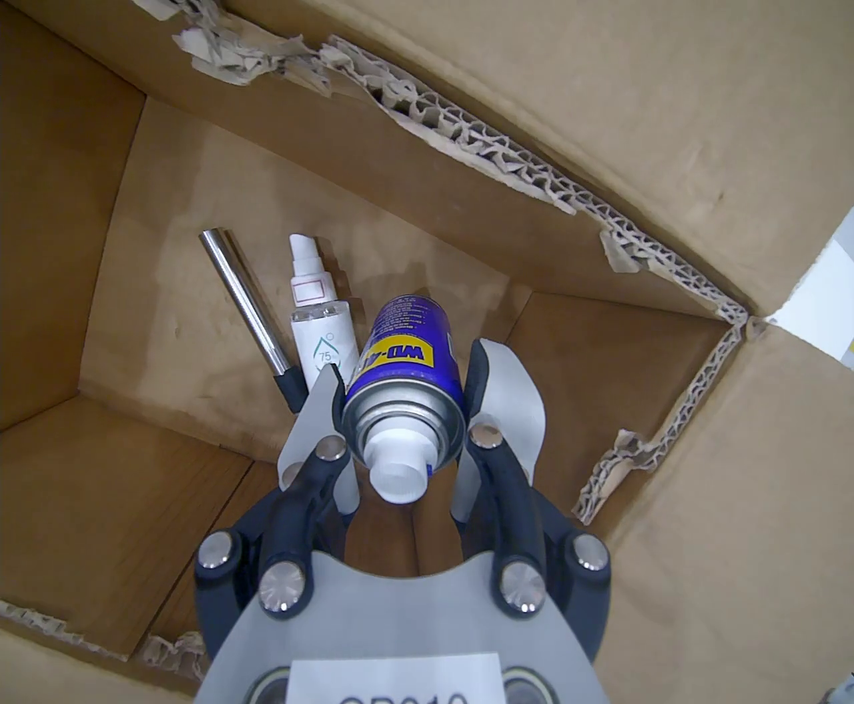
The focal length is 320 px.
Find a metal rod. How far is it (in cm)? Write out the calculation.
Pixel: (217, 243)
Edge pixels: (210, 229), (286, 370)
Size in the image = √((286 − 210)² + (370 − 229)²) = 160 px
True size ≈ 10.5 cm
Distance = focal length × true size ÷ size in the image = 320 × 10.5 ÷ 160 = 21.0 cm
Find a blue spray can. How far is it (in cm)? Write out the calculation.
Pixel: (404, 424)
Edge pixels: (345, 403), (462, 395)
Size in the image = √((462 − 345)² + (403 − 395)²) = 117 px
True size ≈ 3.7 cm
Distance = focal length × true size ÷ size in the image = 320 × 3.7 ÷ 117 = 10.1 cm
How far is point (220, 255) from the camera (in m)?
0.206
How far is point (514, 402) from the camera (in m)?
0.094
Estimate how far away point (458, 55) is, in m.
0.064
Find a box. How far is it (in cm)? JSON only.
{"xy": [600, 187], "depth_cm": 7.6}
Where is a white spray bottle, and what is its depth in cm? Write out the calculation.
Pixel: (321, 323)
Edge pixels: (291, 314), (347, 303)
Size in the image = √((347 − 291)² + (314 − 303)²) = 57 px
True size ≈ 3.5 cm
Distance = focal length × true size ÷ size in the image = 320 × 3.5 ÷ 57 = 19.6 cm
